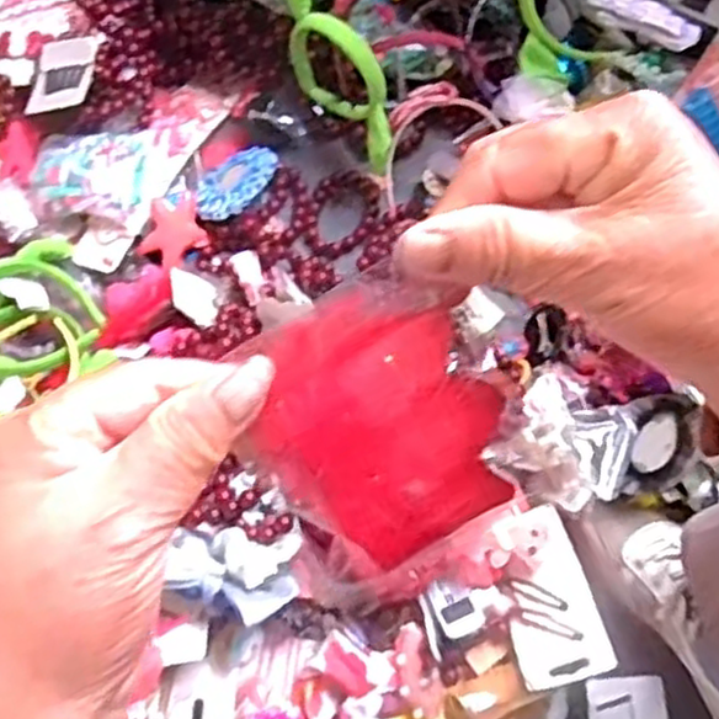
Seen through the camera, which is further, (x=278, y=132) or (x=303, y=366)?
(x=278, y=132)

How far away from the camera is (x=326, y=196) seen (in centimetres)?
90.8

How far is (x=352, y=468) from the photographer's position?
10.62 inches

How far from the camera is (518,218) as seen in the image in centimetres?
23.7

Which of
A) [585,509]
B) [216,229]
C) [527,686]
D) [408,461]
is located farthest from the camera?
[216,229]

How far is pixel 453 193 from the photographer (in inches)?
9.75

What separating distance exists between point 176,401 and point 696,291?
0.142m

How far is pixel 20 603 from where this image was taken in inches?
8.92

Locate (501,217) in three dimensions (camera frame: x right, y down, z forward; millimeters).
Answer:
(39, -39, 238)

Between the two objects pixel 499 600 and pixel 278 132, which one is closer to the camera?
pixel 499 600

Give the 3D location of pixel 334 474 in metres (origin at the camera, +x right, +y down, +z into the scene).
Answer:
(-0.008, 0.034, 0.270)

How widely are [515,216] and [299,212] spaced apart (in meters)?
0.680

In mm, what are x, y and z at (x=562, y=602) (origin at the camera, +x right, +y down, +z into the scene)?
(154, 183, 687)

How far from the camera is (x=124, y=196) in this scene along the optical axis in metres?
0.880

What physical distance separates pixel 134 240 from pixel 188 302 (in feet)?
0.401

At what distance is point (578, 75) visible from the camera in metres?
0.863

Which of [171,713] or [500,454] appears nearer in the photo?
[171,713]

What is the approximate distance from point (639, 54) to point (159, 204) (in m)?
0.487

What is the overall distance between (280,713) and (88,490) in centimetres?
51.2

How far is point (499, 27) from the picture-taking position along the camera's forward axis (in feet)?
2.961

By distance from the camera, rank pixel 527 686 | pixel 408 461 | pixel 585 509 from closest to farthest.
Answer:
pixel 408 461 < pixel 527 686 < pixel 585 509

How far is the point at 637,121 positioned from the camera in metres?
0.230

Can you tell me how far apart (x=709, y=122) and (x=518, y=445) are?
347mm
